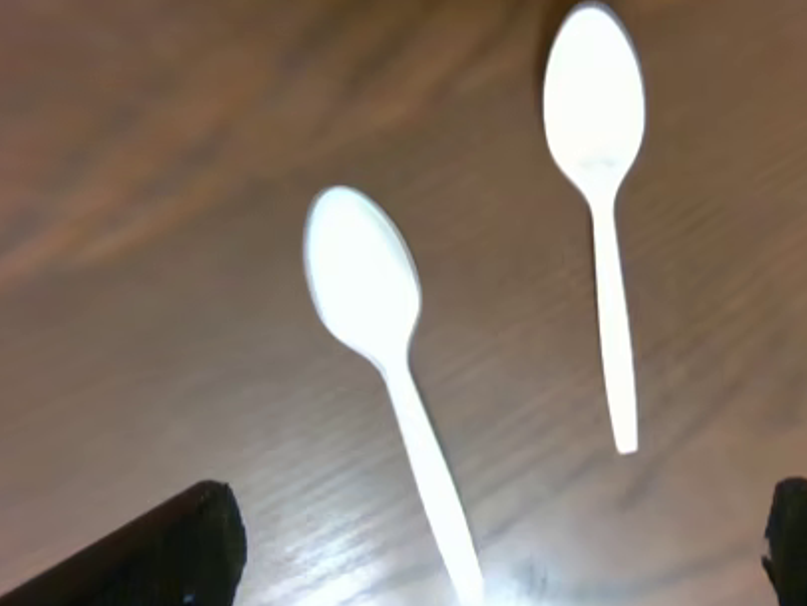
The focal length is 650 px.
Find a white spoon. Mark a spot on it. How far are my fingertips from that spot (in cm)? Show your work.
Where the fingertips would meet: pixel (490, 533), depth ≈ 9.5 cm
White spoon: pixel (359, 266), depth ≈ 24.2 cm
Ahead = object depth - fingertip depth = 24.2 - 9.5 = 14.7 cm
Right of the fingertips ≈ -4.9 cm
Down from the fingertips ≈ -4.6 cm
Total distance = √(ahead² + right² + down²) = √(14.7² + (-4.9)² + (-4.6)²) = 16.2 cm
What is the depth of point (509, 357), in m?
0.254
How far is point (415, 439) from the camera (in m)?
0.253
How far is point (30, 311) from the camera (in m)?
0.231
